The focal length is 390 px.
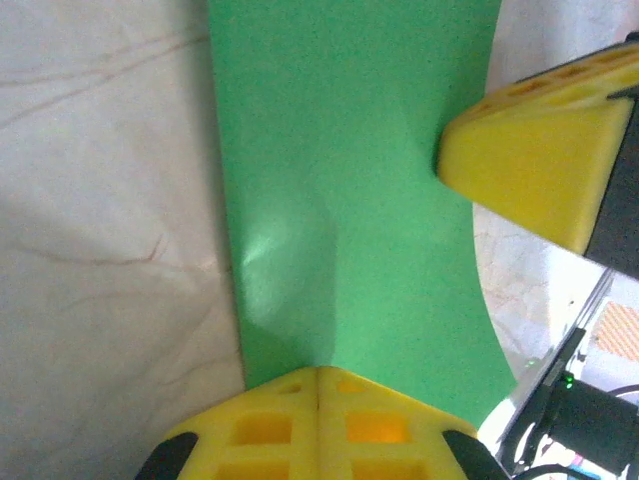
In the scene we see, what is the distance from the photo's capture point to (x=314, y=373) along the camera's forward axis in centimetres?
8.6

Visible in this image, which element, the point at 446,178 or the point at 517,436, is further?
the point at 517,436

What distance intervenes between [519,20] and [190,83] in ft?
0.379

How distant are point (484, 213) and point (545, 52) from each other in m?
0.064

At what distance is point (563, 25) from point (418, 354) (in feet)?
0.449

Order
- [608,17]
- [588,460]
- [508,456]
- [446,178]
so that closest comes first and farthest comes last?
[446,178], [608,17], [508,456], [588,460]

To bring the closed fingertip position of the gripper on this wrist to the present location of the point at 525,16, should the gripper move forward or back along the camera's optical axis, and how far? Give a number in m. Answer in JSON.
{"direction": "forward", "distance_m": 0.031}

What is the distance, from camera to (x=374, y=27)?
76 millimetres

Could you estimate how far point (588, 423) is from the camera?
1.088 feet

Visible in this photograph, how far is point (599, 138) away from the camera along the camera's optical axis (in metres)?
0.079

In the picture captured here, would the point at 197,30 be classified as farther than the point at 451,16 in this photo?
No

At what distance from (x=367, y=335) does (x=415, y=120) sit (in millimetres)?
56

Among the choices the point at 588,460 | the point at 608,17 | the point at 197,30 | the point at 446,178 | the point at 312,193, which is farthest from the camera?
the point at 588,460

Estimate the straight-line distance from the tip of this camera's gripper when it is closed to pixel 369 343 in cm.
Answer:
2.0

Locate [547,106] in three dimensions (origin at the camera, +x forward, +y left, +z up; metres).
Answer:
(0.089, -0.054, 0.031)

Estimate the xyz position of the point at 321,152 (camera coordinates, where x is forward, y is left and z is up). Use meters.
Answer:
(0.075, -0.002, 0.017)

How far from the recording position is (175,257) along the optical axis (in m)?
0.060

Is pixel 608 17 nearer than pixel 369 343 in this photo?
No

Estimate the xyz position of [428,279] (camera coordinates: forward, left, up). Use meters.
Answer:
(0.120, -0.035, -0.012)

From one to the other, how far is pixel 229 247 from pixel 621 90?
0.087 metres

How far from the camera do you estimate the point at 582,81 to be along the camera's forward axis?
9.6cm

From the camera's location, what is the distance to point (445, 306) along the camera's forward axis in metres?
0.133

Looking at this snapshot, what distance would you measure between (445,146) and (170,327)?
80mm

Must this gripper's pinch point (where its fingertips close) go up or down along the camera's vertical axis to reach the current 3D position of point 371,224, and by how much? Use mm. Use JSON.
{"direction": "up", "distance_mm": 39}

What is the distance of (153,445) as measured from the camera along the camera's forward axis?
6.6 cm

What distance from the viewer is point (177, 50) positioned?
0.169ft

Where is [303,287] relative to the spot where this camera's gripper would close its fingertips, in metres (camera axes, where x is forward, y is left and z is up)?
(-0.012, 0.003, 0.026)
